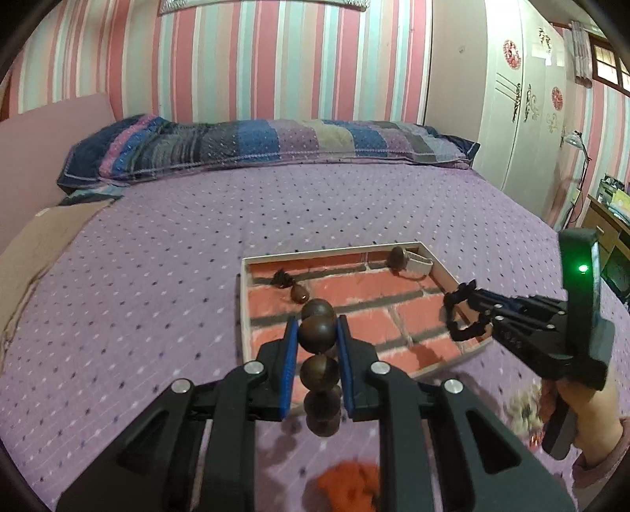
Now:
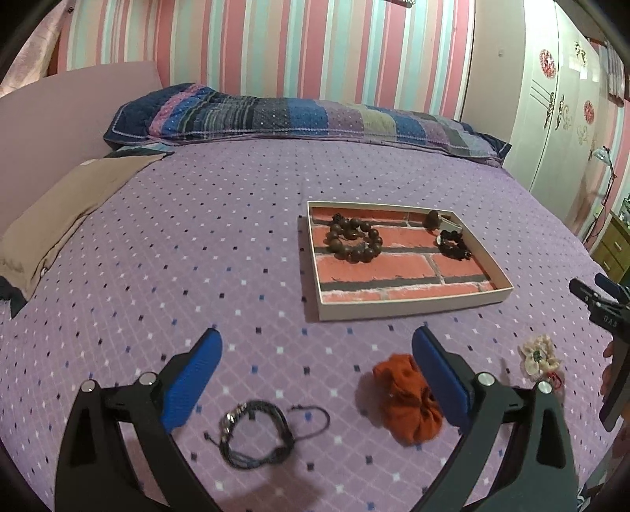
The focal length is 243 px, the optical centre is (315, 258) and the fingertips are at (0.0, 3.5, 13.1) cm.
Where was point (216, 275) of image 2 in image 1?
[150, 362]
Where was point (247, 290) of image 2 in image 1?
[179, 382]
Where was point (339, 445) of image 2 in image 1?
out of view
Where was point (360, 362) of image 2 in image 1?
[307, 463]
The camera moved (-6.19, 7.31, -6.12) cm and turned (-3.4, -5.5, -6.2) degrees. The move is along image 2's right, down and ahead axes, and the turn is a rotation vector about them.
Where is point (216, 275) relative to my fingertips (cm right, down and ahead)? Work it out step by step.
Match in image 1: (150, 362)
Lens distortion: too large to triangulate
Depth ≈ 32.7 cm
Right of the camera ≈ -14.1 cm
Down from the camera ≈ 2.4 cm
From the fingertips = (right, down, depth) − fingertips = (-14.1, 2.4, 32.7) − (0.0, 3.5, 13.1) = (-14.1, -1.1, 19.6) cm
Between the fingers? no
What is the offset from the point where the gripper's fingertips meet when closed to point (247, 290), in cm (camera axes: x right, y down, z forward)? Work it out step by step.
Match in image 1: (179, 382)
Lens distortion: too large to triangulate
Depth ≈ 31.2 cm
Right of the camera ≈ -9.0 cm
Down from the camera ≈ 4.3 cm
From the fingertips = (right, down, depth) − fingertips = (-9.0, 4.3, 31.2) − (0.0, 3.5, 13.1) = (-9.0, 0.8, 18.1) cm
Between the fingers? no
